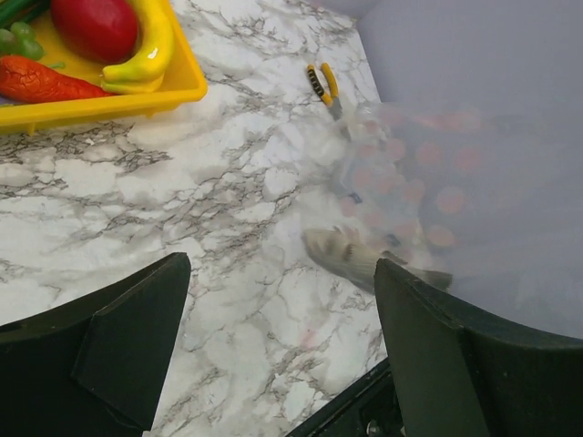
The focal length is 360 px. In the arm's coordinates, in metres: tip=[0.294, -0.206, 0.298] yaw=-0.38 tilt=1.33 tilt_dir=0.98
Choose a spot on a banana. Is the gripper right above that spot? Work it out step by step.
Banana: at (140, 75)
Going straight down, the gripper lands at: (100, 322)
Gap right in the picture ~ -0.024 m (measured in the arm's xy plane; from this camera angle, the point appears right of the landing spot)
Gap up in the picture ~ 0.244 m
Picture right, in the arm's axes = (cos(yaw), sin(yaw)) = (cos(-0.38), sin(-0.38)) = (0.929, -0.371)
Picture up, in the arm's axes = (-sin(yaw), cos(yaw)) = (0.371, 0.929)
Move = gap right * picture right + gap up * picture up = -0.024 * (0.929, -0.371) + 0.244 * (0.371, 0.929) = (0.068, 0.236) m
New position = tip + move = (0.294, -0.206) + (0.068, 0.236) = (0.362, 0.030) m
Length of the move = sqrt(0.068**2 + 0.236**2) = 0.246 m
Lined up (within 0.02 m)? 0.246 >= 0.02, so no
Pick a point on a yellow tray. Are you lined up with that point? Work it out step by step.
Yellow tray: at (185, 86)
Going straight down, the gripper lands at: (100, 322)
Gap right in the picture ~ 0.030 m
Gap up in the picture ~ 0.274 m
Picture right, in the arm's axes = (cos(yaw), sin(yaw)) = (cos(-0.38), sin(-0.38)) = (0.929, -0.371)
Picture up, in the arm's axes = (-sin(yaw), cos(yaw)) = (0.371, 0.929)
Move = gap right * picture right + gap up * picture up = 0.030 * (0.929, -0.371) + 0.274 * (0.371, 0.929) = (0.130, 0.243) m
New position = tip + move = (0.294, -0.206) + (0.130, 0.243) = (0.424, 0.037) m
Length of the move = sqrt(0.130**2 + 0.243**2) = 0.276 m
Lined up (within 0.02 m)? 0.276 >= 0.02, so no
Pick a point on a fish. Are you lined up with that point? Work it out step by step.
Fish: at (334, 250)
Going straight down, the gripper lands at: (100, 322)
Gap right in the picture ~ 0.317 m
Gap up in the picture ~ 0.133 m
Picture right, in the arm's axes = (cos(yaw), sin(yaw)) = (cos(-0.38), sin(-0.38)) = (0.929, -0.371)
Picture up, in the arm's axes = (-sin(yaw), cos(yaw)) = (0.371, 0.929)
Move = gap right * picture right + gap up * picture up = 0.317 * (0.929, -0.371) + 0.133 * (0.371, 0.929) = (0.344, 0.006) m
New position = tip + move = (0.294, -0.206) + (0.344, 0.006) = (0.638, -0.200) m
Length of the move = sqrt(0.344**2 + 0.006**2) = 0.344 m
Lined up (within 0.02 m)? 0.344 >= 0.02, so no
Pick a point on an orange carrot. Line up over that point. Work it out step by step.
Orange carrot: at (27, 82)
Going straight down, the gripper lands at: (100, 322)
Gap right in the picture ~ -0.108 m
Gap up in the picture ~ 0.185 m
Picture right, in the arm's axes = (cos(yaw), sin(yaw)) = (cos(-0.38), sin(-0.38)) = (0.929, -0.371)
Picture up, in the arm's axes = (-sin(yaw), cos(yaw)) = (0.371, 0.929)
Move = gap right * picture right + gap up * picture up = -0.108 * (0.929, -0.371) + 0.185 * (0.371, 0.929) = (-0.032, 0.212) m
New position = tip + move = (0.294, -0.206) + (-0.032, 0.212) = (0.262, 0.006) m
Length of the move = sqrt((-0.032)**2 + 0.212**2) = 0.214 m
Lined up before moving (within 0.02 m)? 0.214 >= 0.02, so no
